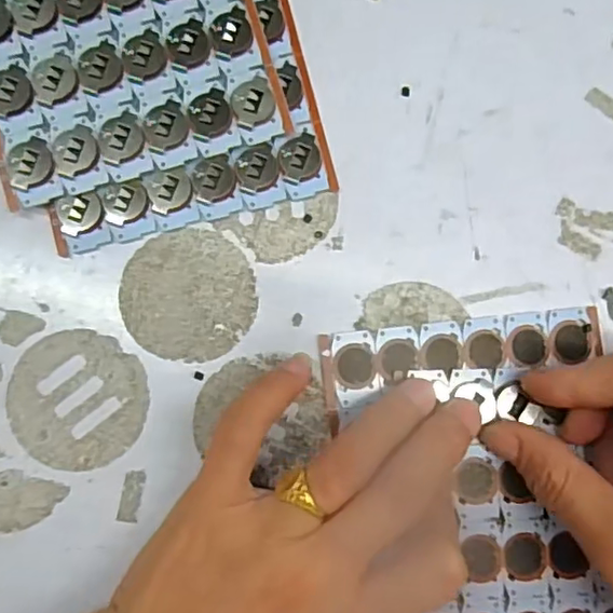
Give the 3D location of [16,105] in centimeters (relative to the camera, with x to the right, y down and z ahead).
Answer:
(-11.5, -8.0, 24.9)

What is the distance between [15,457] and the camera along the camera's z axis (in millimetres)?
247

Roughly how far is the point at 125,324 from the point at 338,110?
12.6 centimetres

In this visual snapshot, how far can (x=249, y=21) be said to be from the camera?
0.263 metres

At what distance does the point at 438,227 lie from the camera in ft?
0.893

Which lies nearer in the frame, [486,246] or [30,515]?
[30,515]

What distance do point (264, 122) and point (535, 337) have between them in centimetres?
14.2

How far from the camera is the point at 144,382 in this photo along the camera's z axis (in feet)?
0.833

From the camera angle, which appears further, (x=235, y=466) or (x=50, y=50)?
(x=50, y=50)

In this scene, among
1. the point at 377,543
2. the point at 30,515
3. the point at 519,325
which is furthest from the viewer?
the point at 519,325

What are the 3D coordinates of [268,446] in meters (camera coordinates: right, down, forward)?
(-0.016, 0.056, 0.257)

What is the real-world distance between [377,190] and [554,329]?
0.094 meters

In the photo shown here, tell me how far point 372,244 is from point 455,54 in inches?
3.61

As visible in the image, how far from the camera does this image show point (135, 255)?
10.19 inches

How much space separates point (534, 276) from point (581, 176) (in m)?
0.049

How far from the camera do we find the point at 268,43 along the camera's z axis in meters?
0.266

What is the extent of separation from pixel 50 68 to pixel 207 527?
187 millimetres

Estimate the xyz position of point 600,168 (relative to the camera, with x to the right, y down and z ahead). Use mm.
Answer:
(126, -59, 281)

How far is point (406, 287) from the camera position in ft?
0.881

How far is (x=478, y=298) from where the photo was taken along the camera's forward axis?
271 mm

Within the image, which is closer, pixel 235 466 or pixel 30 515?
pixel 235 466

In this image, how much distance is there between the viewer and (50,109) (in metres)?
0.251

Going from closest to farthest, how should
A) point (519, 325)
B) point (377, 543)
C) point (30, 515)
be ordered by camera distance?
point (377, 543), point (30, 515), point (519, 325)
